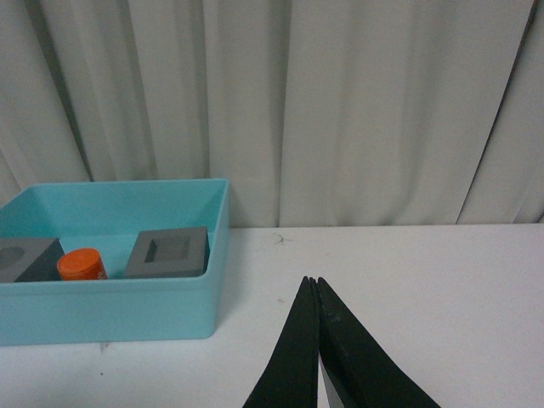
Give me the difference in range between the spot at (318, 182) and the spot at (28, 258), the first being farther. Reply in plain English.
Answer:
Relative to the spot at (28, 258), the spot at (318, 182) is further back by 0.147 metres.
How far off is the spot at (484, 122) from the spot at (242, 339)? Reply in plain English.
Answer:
As the crow flies, the spot at (242, 339) to the spot at (484, 122) is 0.451 metres.
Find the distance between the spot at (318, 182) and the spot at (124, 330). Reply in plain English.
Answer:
The spot at (124, 330) lies at a distance from the spot at (318, 182) of about 0.345 metres.
